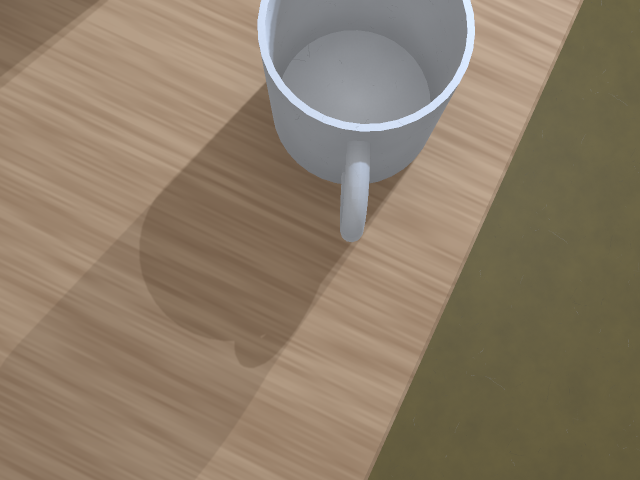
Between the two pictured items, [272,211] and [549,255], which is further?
[549,255]

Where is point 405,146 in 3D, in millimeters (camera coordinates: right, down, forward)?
(37, -41, 307)

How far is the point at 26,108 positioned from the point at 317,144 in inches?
6.59

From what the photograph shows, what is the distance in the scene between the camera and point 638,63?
1337 millimetres

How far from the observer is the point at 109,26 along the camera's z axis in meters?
0.374

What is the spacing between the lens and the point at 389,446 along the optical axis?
123.4 centimetres

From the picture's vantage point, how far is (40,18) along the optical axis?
1.228 ft

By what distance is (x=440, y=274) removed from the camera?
0.356m

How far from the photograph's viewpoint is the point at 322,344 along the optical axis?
350mm

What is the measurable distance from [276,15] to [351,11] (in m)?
0.062

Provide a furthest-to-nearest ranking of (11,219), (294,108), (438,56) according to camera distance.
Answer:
(11,219) → (438,56) → (294,108)

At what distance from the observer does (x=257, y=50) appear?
14.66 inches

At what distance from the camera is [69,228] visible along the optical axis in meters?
0.358

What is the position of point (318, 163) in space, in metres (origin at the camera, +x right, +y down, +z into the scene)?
(-0.001, -0.037, 0.335)

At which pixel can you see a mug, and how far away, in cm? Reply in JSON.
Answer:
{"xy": [361, 85], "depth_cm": 36.6}

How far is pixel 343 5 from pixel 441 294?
0.495 ft
